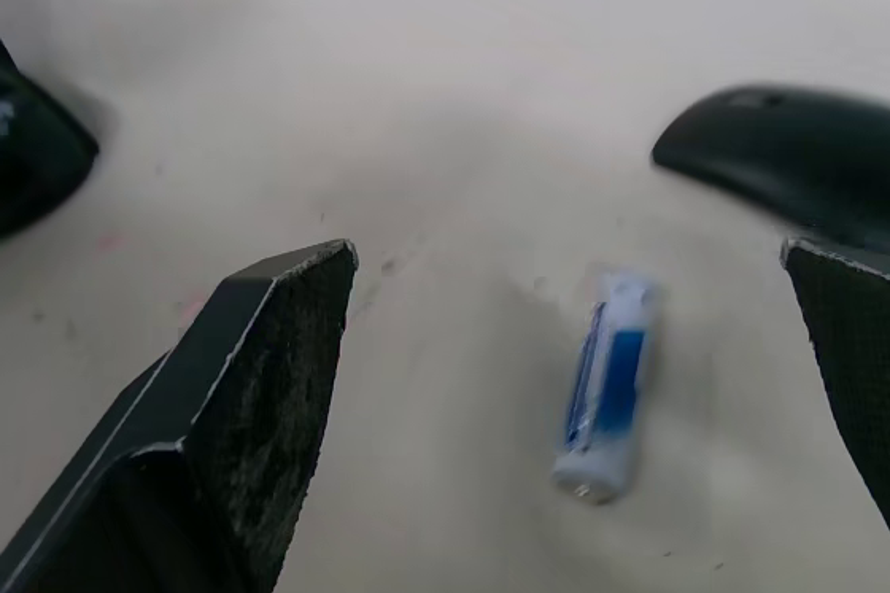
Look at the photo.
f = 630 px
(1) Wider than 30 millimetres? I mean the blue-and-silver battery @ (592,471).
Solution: no
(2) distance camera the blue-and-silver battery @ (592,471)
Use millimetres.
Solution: 119 millimetres
